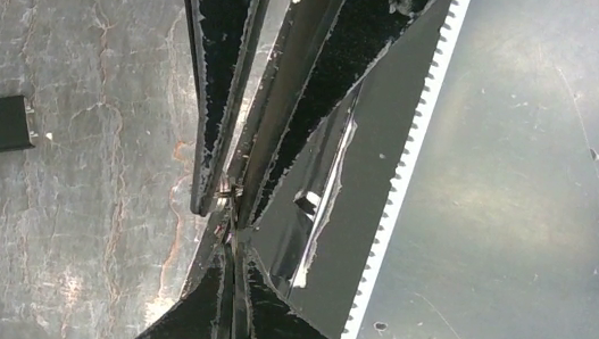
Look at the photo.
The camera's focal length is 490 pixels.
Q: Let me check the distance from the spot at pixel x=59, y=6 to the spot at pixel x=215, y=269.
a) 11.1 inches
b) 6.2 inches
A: a
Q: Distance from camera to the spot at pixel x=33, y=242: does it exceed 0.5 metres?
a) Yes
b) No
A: b
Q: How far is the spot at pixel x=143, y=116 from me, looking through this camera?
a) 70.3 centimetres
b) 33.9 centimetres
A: b
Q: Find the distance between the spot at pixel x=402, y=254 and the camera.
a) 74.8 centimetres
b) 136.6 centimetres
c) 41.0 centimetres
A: c
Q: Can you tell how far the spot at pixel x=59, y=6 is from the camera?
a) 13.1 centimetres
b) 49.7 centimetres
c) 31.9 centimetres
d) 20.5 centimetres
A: c
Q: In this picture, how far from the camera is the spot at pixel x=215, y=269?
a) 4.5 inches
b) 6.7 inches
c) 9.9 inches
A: a
